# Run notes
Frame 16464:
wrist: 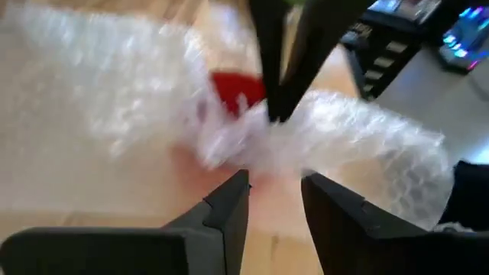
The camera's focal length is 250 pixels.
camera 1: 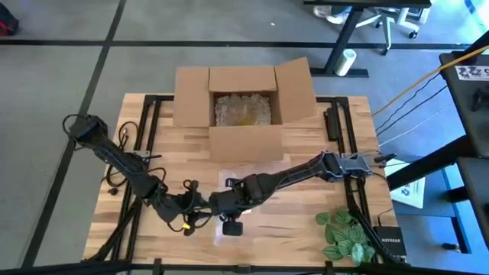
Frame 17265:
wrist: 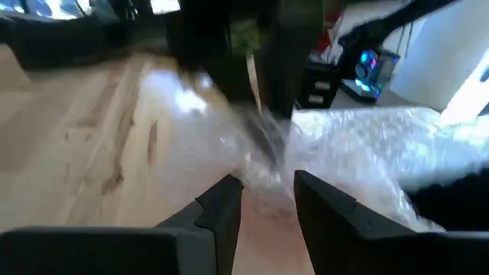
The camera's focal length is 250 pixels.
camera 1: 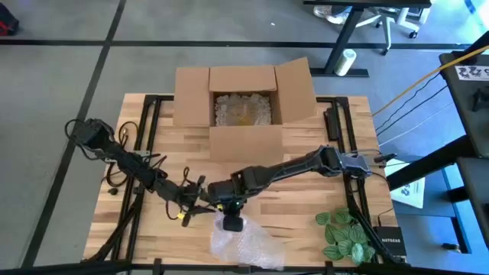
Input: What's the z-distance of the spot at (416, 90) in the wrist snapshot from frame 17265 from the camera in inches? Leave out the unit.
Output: 116.6
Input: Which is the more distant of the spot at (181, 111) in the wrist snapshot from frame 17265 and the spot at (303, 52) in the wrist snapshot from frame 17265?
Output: spot at (181, 111) in the wrist snapshot from frame 17265
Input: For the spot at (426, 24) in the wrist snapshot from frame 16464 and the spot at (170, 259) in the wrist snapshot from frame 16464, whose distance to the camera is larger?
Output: spot at (426, 24) in the wrist snapshot from frame 16464
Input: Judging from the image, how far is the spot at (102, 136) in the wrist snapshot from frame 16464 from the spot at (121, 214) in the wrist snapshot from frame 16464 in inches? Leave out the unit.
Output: 3.4
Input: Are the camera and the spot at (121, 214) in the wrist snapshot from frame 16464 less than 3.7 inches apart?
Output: No.
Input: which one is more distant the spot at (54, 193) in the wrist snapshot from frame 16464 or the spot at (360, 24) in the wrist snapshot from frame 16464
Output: spot at (360, 24) in the wrist snapshot from frame 16464
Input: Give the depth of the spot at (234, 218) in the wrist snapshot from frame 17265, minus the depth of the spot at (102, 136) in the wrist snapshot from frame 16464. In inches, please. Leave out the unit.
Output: -6.7
